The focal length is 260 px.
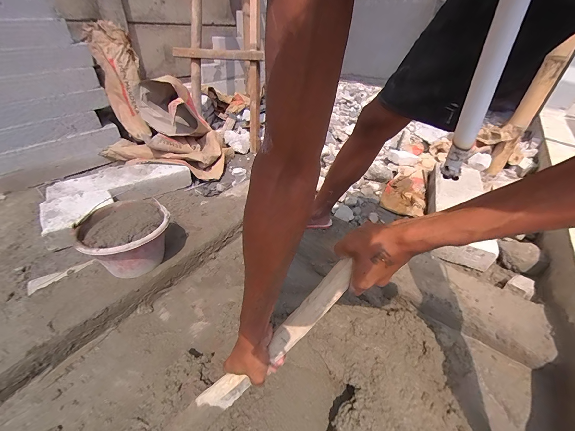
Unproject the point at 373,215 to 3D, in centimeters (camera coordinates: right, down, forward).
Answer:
(38.7, 0.2, 117.2)

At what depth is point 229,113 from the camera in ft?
6.65

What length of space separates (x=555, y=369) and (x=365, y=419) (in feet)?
1.72

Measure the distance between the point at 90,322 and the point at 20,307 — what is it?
0.602ft

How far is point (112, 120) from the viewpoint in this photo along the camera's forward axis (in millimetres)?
1468

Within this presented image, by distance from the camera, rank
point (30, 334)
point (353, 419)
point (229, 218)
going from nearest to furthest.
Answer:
point (353, 419) → point (30, 334) → point (229, 218)

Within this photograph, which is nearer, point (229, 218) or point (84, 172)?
point (229, 218)

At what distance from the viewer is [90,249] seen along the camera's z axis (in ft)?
2.17

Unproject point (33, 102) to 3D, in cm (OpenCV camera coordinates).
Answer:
(-116.6, -51.7, 119.2)

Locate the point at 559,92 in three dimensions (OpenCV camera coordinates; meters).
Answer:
(1.989, -0.904, 1.903)

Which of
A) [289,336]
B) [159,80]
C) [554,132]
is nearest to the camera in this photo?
[289,336]

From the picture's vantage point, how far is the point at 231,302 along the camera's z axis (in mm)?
834

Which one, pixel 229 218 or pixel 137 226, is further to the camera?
pixel 229 218

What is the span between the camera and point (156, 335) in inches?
30.30

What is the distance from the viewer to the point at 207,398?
462 mm

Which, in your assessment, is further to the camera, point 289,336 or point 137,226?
point 137,226

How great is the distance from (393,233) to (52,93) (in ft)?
5.36

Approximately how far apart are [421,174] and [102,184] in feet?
5.07

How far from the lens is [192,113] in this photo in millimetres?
1517

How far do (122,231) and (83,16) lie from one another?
1.76 m

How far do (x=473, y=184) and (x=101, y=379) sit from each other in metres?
1.47

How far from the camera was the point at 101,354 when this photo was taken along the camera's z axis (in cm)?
70.2

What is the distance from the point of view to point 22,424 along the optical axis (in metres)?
0.58
